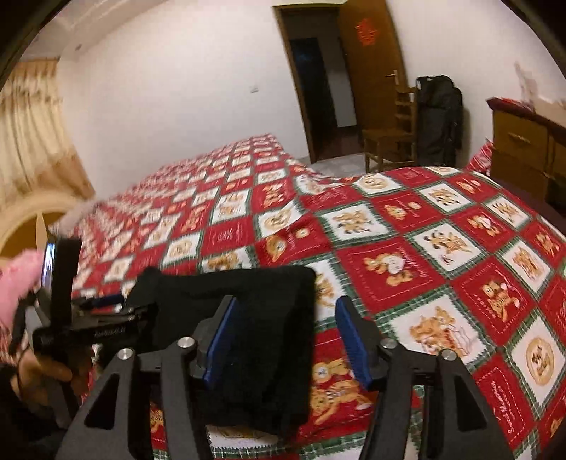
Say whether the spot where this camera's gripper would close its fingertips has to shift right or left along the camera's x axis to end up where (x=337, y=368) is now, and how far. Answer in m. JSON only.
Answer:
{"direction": "right", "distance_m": 0.037}

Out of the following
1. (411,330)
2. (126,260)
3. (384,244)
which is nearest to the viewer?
(411,330)

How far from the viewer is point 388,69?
4.524ft

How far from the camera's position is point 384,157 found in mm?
1605

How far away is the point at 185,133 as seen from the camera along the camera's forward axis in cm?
194.0

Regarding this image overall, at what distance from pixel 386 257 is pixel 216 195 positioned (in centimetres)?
46.7

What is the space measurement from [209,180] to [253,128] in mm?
1741

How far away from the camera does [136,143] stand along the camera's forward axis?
5.913 feet

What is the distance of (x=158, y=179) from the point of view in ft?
3.711

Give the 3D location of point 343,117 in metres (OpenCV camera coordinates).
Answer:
(1.113, -2.404, 3.550)

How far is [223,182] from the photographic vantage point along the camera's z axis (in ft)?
2.050

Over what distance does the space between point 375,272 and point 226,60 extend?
2509 mm

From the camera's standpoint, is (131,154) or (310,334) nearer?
(310,334)

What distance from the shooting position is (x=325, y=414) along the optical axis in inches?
4.39

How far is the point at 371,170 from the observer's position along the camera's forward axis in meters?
1.914

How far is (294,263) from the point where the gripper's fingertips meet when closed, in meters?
0.118

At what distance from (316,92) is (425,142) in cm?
264.0

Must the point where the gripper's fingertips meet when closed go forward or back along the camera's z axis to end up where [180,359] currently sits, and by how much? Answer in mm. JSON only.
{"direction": "back", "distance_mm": 66}

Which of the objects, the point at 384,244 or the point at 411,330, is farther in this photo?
the point at 384,244

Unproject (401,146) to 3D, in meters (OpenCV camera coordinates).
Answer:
(1.088, -0.911, 1.679)

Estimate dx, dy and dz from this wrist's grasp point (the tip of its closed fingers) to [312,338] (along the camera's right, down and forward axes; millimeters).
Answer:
(21, 40, 34)

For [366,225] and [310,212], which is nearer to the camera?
[366,225]

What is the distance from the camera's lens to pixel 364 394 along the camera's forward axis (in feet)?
0.381

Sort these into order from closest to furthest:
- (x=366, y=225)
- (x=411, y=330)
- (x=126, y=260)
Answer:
(x=411, y=330) < (x=366, y=225) < (x=126, y=260)

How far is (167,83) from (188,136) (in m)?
0.704

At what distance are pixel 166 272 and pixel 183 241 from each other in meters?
0.088

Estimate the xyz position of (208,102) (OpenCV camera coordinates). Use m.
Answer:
(-0.811, -1.493, 1.837)
